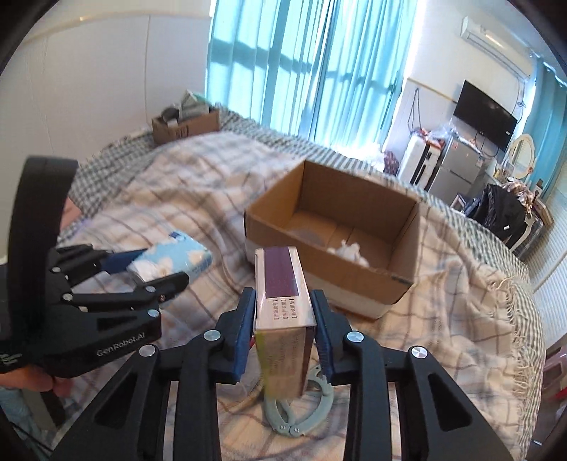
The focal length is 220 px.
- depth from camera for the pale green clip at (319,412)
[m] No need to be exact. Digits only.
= 0.16
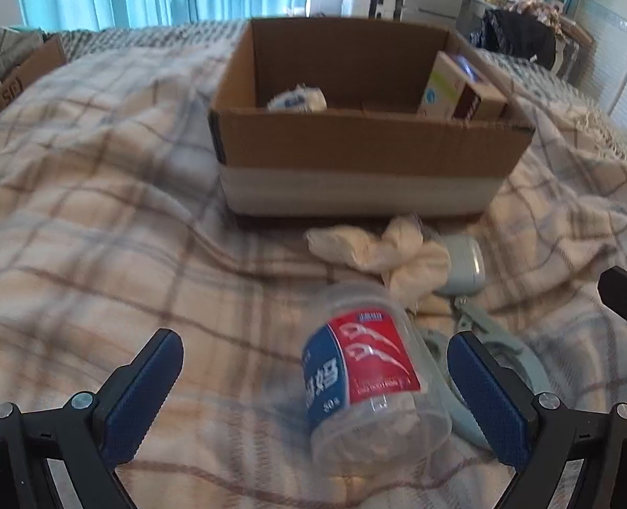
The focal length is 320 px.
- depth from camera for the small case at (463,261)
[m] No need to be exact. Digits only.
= 0.22
